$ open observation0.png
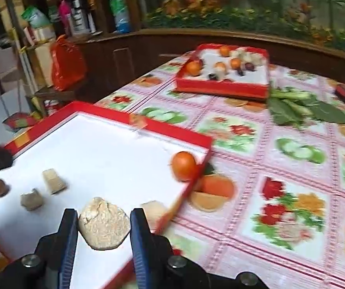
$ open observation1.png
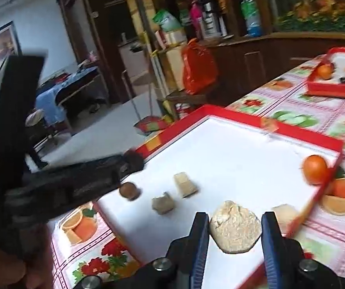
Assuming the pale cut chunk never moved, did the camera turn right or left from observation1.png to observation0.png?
right
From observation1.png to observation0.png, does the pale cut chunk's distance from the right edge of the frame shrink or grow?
grow
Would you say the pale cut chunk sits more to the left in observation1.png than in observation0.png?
no
